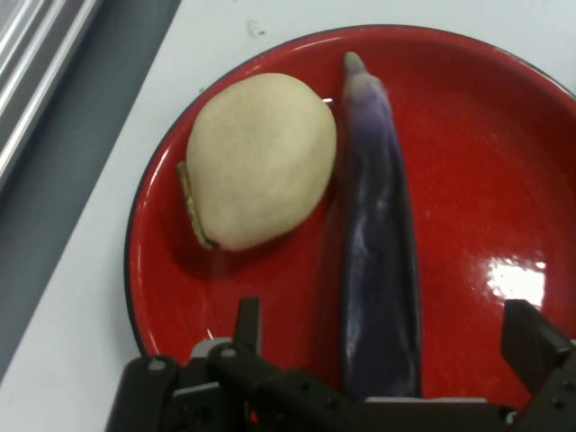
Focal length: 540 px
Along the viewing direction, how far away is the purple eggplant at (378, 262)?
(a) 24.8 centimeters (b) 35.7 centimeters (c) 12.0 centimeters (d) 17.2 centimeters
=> a
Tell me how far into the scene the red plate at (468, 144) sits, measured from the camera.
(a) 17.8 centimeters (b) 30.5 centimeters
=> b
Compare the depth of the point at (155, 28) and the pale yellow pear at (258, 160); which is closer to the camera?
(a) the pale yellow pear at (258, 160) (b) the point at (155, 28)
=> a
